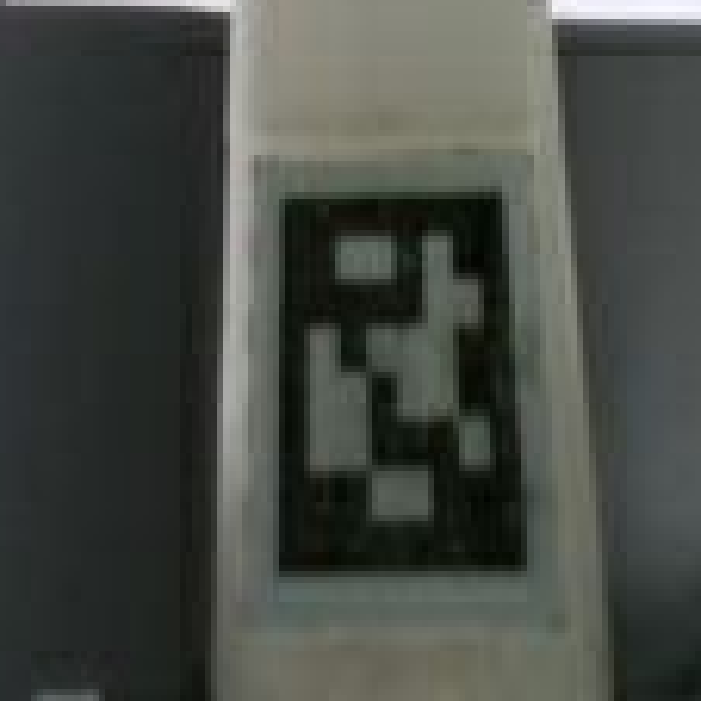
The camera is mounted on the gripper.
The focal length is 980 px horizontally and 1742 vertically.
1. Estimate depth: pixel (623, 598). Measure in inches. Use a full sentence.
Relative to the camera, pixel (623, 598) sits at a depth of 14.8 inches.
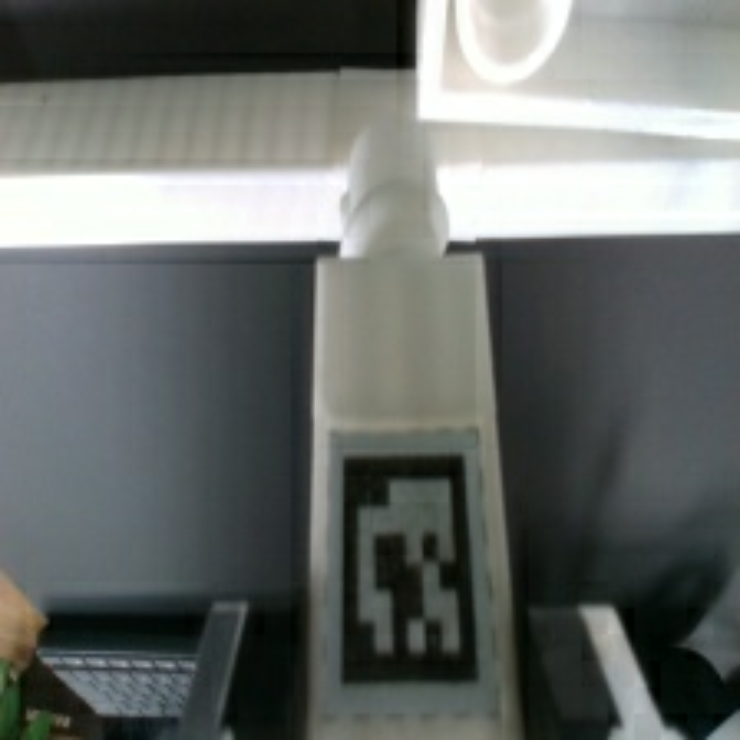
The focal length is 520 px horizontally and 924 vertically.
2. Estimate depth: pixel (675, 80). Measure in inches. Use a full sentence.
Relative to the camera, pixel (675, 80) sits at a depth of 6.8 inches.
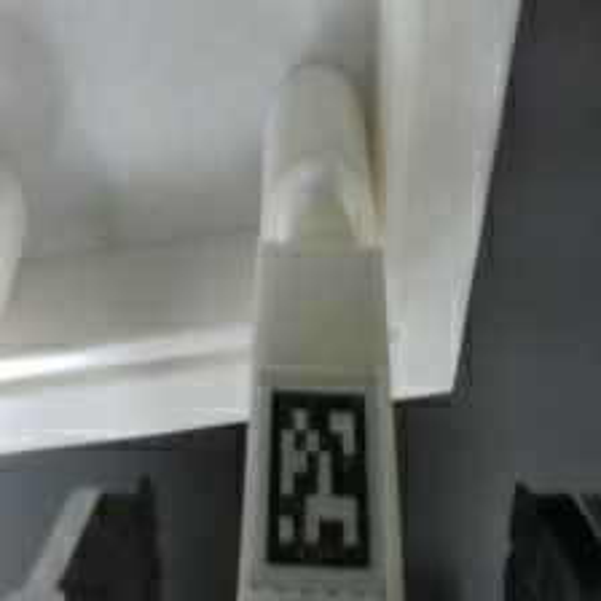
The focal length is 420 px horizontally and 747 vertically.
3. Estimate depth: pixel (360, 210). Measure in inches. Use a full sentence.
Relative to the camera, pixel (360, 210) sits at a depth of 4.7 inches.
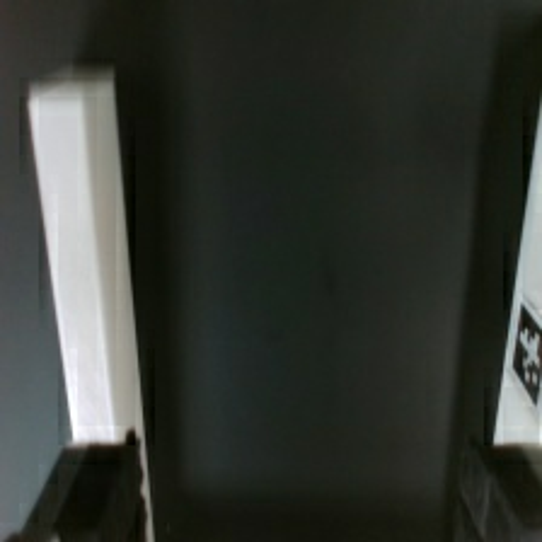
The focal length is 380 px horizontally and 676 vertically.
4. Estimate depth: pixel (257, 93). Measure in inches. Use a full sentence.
Relative to the camera, pixel (257, 93) sits at a depth of 6.8 inches.
